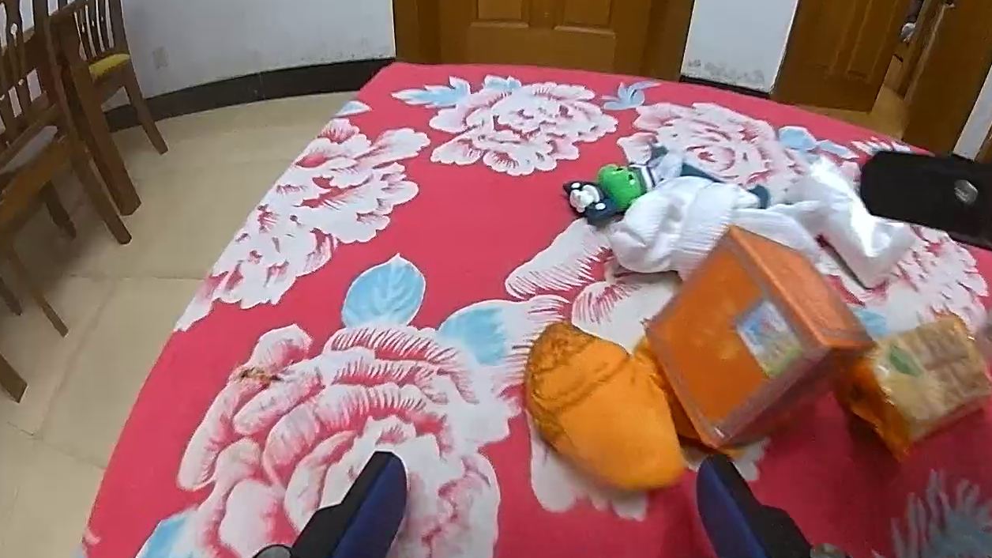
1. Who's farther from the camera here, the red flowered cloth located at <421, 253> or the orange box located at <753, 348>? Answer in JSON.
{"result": "red flowered cloth"}
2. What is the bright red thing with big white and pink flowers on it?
It is a large floral cloth spread out under the other objects.
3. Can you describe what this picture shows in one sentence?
A gripper reaches over a red floral cloth holding an orange box, an orange item, a packaged snack, a white cloth and a small green-faced figure, with wooden chairs and doors in the background.
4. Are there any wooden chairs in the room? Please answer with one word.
Yes
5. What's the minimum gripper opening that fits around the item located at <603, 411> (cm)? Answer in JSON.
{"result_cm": 4.0}
